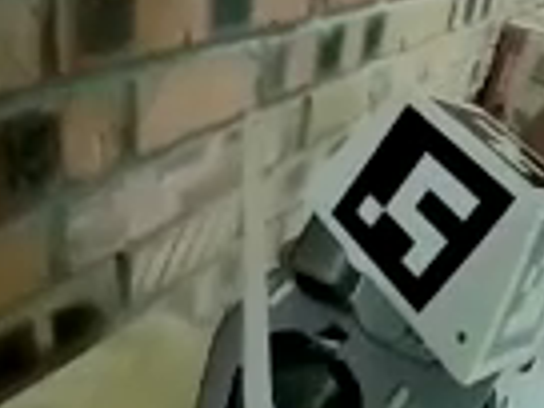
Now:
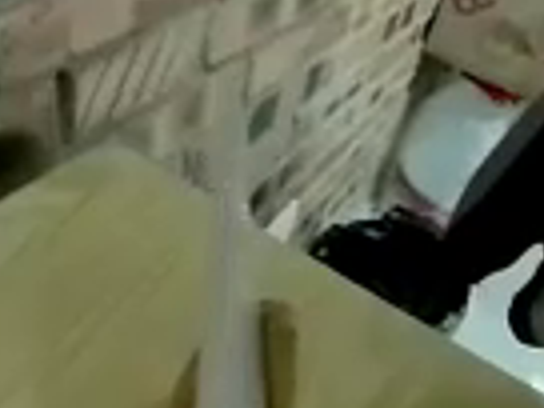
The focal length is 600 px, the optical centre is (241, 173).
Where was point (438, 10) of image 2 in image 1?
hidden
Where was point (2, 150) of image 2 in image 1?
[71, 318]
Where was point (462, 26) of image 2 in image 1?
hidden
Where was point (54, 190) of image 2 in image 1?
[111, 354]
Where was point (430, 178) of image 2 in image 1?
hidden
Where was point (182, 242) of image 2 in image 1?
hidden
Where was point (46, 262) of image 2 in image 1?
out of view
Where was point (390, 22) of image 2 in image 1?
hidden
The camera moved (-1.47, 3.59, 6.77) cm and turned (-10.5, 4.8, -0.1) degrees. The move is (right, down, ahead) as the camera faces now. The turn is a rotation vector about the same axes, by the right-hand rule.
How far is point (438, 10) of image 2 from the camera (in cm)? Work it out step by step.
In image 1: hidden, so can't triangulate
Depth ≈ 97.0 cm
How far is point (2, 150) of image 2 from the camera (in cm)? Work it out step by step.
In image 1: (71, 318)
Lens distortion: too large to triangulate
Depth ≈ 29.2 cm
